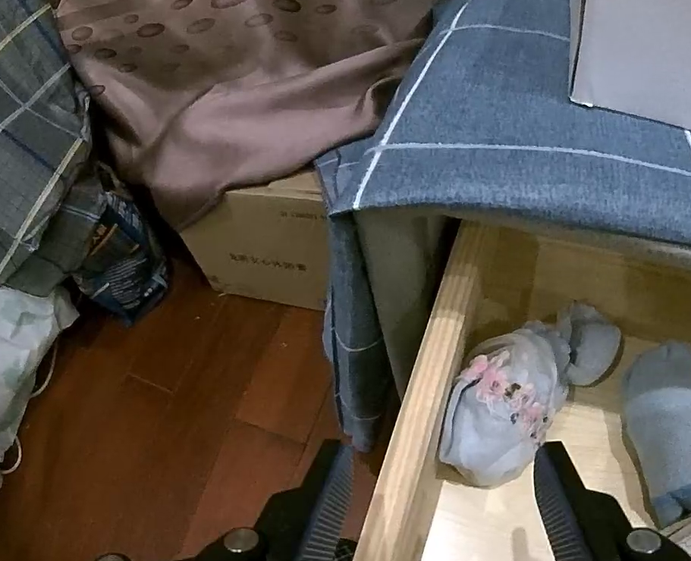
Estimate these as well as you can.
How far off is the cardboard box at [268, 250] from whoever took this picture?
0.600 meters
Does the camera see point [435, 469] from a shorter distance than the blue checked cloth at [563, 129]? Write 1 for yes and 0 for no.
0
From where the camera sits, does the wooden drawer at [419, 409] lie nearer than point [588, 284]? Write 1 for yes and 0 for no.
1
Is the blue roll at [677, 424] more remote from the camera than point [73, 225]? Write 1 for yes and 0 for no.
0
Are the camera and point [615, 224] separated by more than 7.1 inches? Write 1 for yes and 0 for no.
0
